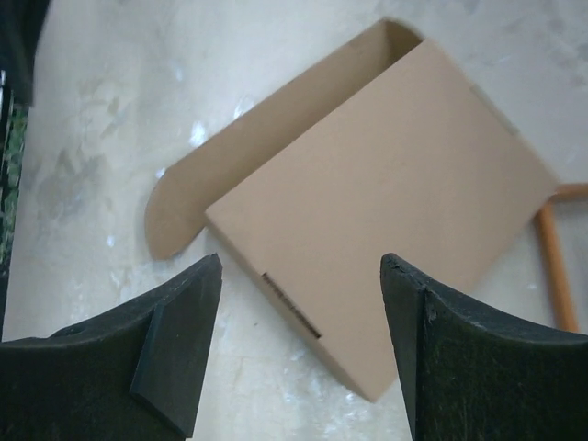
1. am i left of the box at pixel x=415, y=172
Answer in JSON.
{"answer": true}
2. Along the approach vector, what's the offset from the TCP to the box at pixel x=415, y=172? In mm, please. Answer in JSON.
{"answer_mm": 137}
